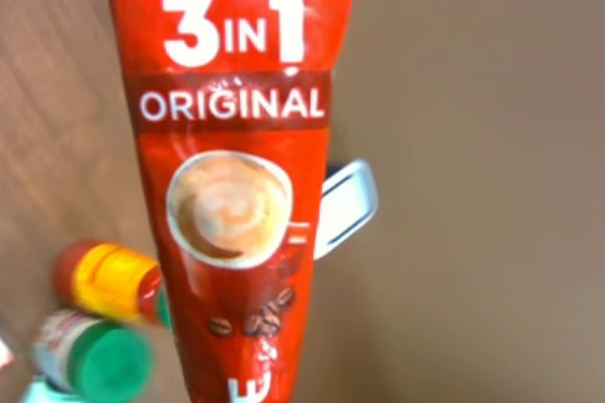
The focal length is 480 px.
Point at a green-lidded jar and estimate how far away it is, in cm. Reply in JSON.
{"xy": [92, 352], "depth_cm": 35.3}
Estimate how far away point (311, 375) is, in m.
0.727
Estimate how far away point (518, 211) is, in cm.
56.0
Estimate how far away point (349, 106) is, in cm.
60.2
